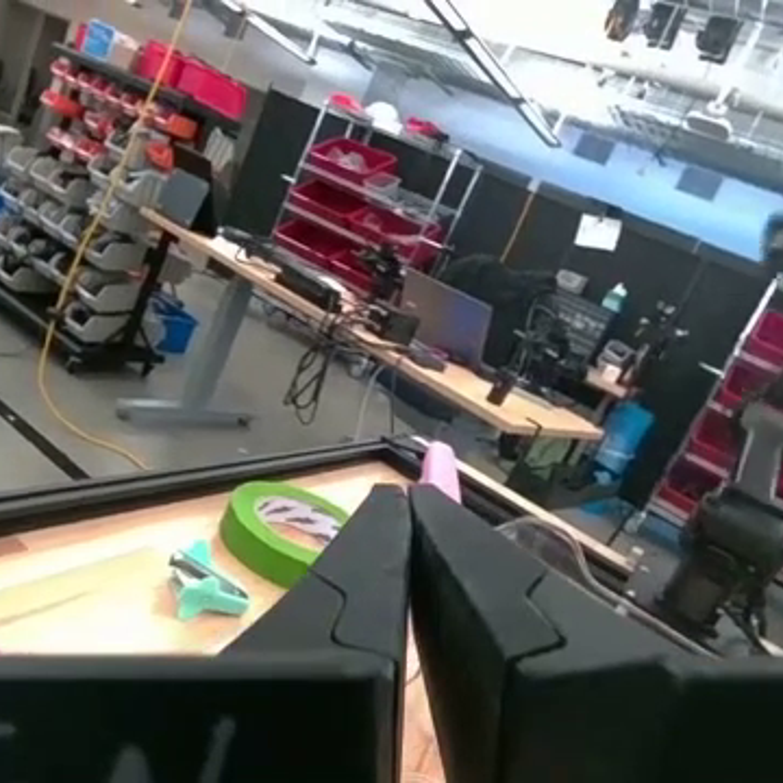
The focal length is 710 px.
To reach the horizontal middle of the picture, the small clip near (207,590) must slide right.
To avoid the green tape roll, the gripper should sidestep right.
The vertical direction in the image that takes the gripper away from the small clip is up.
